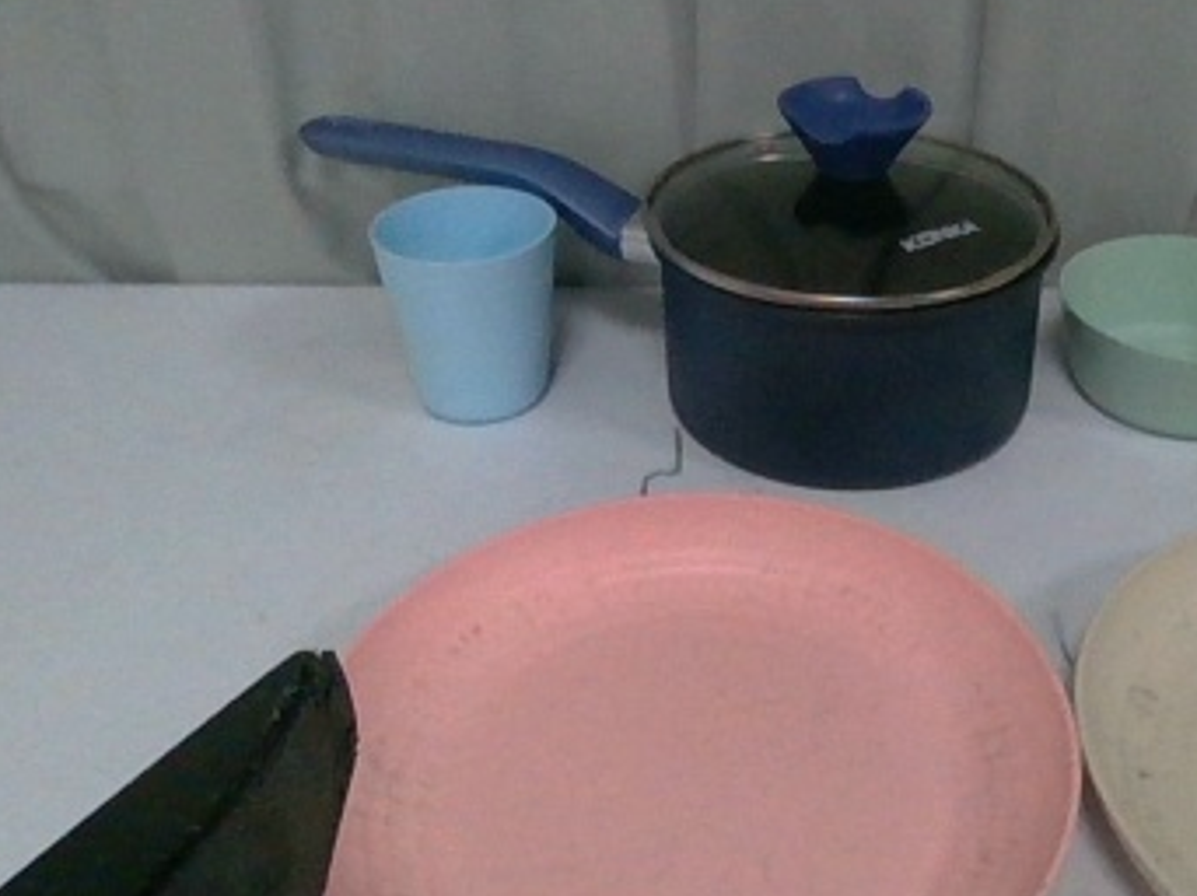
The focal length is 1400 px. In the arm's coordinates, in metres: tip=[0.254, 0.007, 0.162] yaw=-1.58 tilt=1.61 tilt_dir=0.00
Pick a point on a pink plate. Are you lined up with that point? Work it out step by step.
Pink plate: pixel (701, 778)
Going straight down, the gripper lands: below the picture
Gap right in the picture ≈ -0.023 m
Gap up in the picture ≈ 0.241 m
Picture right, in the arm's axes = (cos(yaw), sin(yaw)) = (cos(-1.58), sin(-1.58)) = (-0.009, -1.000)
Picture up, in the arm's axes = (-sin(yaw), cos(yaw)) = (1.000, -0.009)
Move = gap right × picture right + gap up × picture up = -0.023 × (-0.009, -1.000) + 0.241 × (1.000, -0.009) = (0.241, 0.021) m
Goal = tip + move = (0.254, 0.007) + (0.241, 0.021) = (0.495, 0.028) m
Length of the move = √(0.241² + 0.021²) = 0.242 m
Lined up (within 0.02 m)? 0.242 ≥ 0.02, so no
